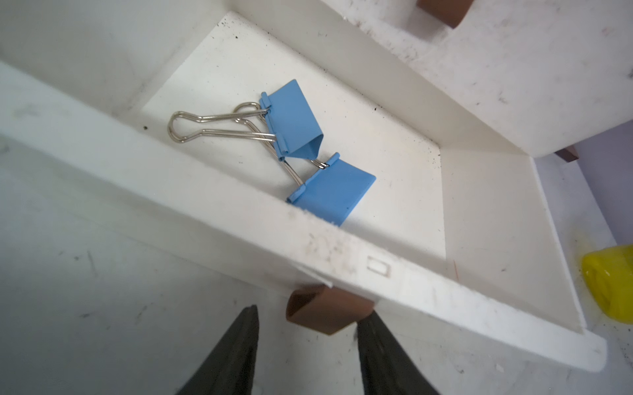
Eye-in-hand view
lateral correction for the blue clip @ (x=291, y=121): Left
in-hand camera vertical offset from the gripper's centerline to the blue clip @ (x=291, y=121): 64 mm up
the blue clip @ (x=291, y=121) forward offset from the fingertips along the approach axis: 79 mm
